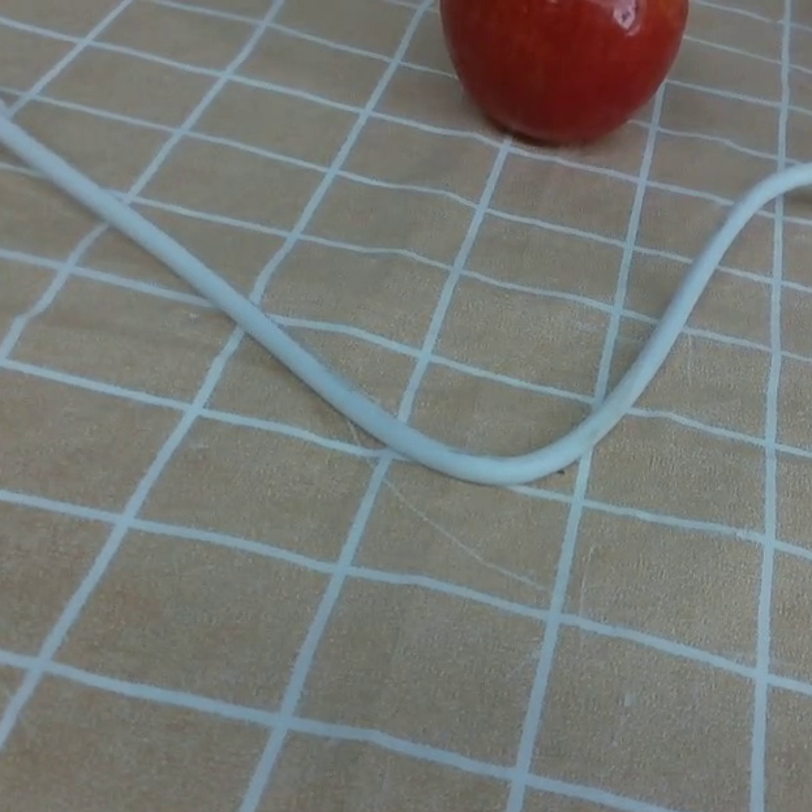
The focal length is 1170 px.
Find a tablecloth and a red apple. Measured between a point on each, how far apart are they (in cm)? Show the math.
Tablecloth: at (220, 626), depth ≈ 22.7 cm
Red apple: at (559, 59), depth ≈ 35.5 cm
Difference in the image plane ≈ 16.9 cm
Depth difference = 35.5 - 22.7 = 12.8 cm
Distance = sqrt(difference in the image plane^2 + depth difference^2) = sqrt(16.9^2 + 12.8^2) = 21.2 cm
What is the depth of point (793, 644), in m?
0.259
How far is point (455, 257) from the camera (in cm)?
32.9
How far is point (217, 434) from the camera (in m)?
0.261
